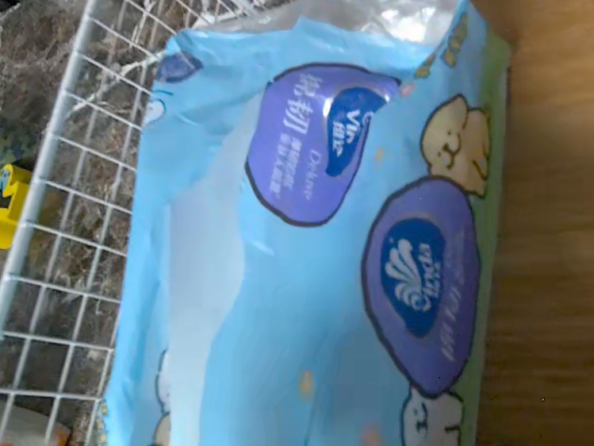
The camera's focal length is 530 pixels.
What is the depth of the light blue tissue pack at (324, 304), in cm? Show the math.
True span ≈ 8.8 cm
Endpoints: (125, 284), (485, 321)
Span in the image = sqrt((485 - 125)^2 + (321 - 284)^2) = 362 px
Distance = focal length * true span / span in the image = 530 * 8.8 / 362 = 12.9 cm
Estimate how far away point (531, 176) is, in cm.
13.7
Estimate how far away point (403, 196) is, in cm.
10.8
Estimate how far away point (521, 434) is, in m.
0.119
